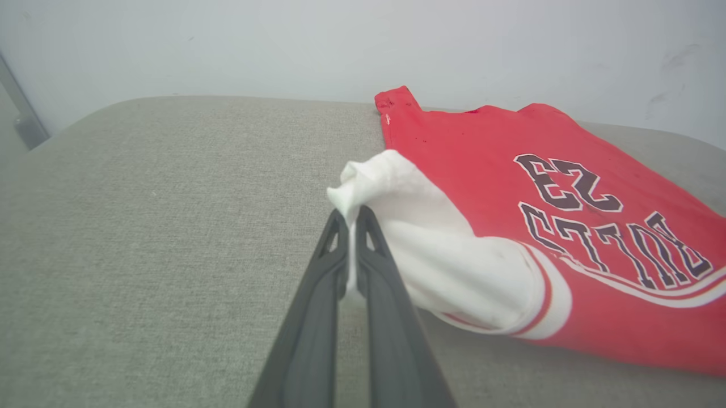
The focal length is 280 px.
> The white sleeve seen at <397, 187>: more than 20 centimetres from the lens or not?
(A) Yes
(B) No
(B) No
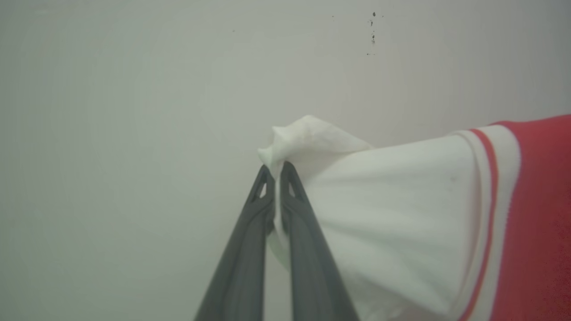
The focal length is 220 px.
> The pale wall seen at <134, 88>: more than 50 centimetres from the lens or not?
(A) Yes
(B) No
(B) No
